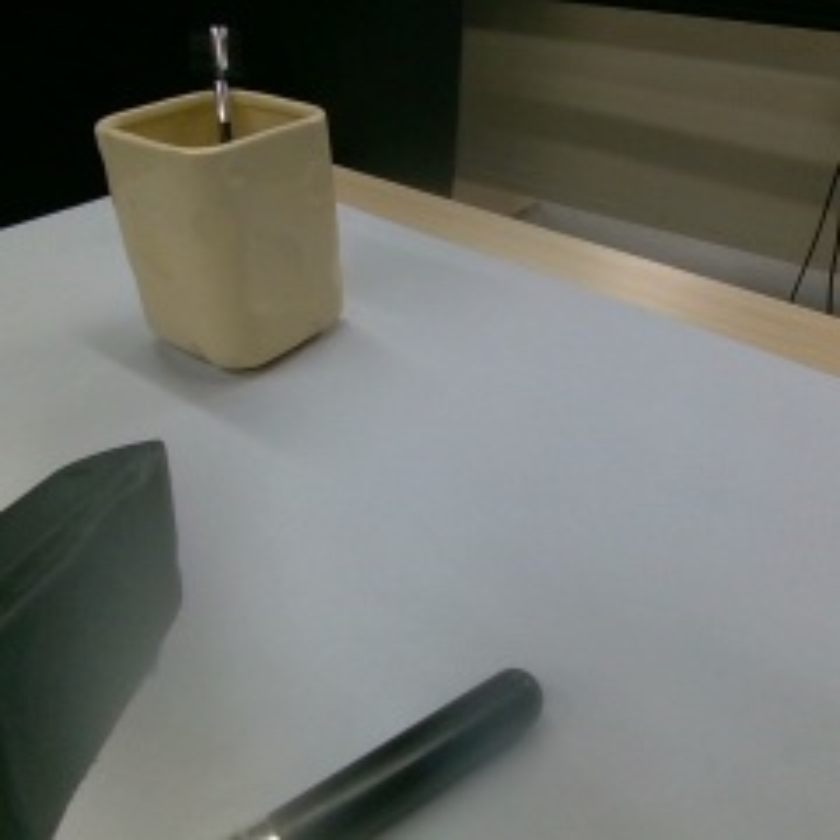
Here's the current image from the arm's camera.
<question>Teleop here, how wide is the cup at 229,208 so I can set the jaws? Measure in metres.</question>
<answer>0.098 metres</answer>
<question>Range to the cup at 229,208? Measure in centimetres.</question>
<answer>31.4 centimetres</answer>
